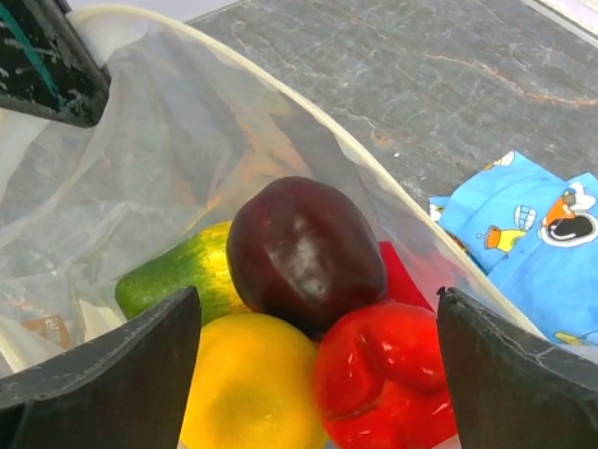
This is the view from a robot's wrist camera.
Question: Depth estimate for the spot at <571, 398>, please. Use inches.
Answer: approx. 2.7 inches

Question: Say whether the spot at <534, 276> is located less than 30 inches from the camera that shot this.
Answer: yes

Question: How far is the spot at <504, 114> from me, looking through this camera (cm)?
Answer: approx. 45.3 centimetres

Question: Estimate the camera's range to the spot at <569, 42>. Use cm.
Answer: approx. 50.8 centimetres

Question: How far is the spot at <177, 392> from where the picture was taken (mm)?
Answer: approx. 126 millimetres

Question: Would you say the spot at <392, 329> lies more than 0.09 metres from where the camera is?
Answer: yes

